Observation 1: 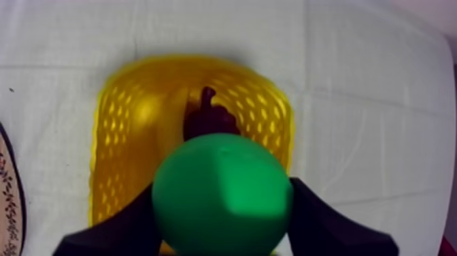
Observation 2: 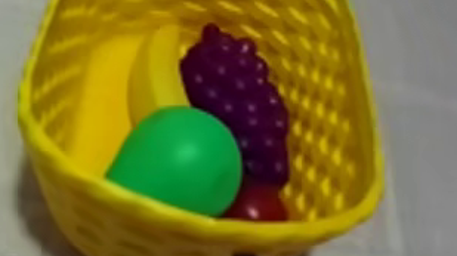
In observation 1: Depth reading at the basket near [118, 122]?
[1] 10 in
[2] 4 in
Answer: 1
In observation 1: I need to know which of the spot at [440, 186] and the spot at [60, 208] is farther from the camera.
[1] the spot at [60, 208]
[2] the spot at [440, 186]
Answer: 2
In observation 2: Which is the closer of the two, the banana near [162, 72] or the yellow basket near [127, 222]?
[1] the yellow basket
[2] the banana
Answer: 1
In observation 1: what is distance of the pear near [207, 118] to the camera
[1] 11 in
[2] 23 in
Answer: 1
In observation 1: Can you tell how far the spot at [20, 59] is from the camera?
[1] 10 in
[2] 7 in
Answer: 1
